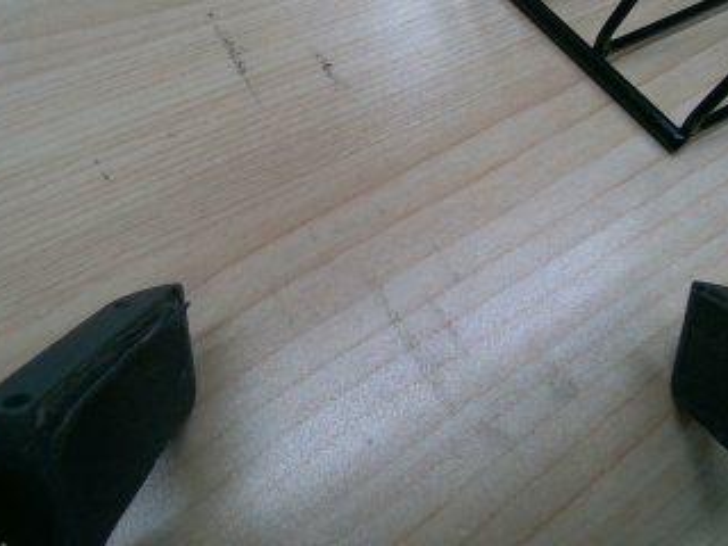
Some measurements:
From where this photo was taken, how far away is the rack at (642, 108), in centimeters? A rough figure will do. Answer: Roughly 12 centimeters.
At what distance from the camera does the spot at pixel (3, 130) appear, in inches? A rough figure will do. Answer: 5 inches, roughly.
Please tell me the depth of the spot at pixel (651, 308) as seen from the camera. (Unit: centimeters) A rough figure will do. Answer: Approximately 10 centimeters.
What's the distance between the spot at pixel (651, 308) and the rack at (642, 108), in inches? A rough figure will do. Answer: About 2 inches apart.
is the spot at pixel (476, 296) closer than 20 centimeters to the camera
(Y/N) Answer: Y.
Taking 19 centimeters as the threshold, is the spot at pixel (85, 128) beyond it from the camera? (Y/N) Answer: N.
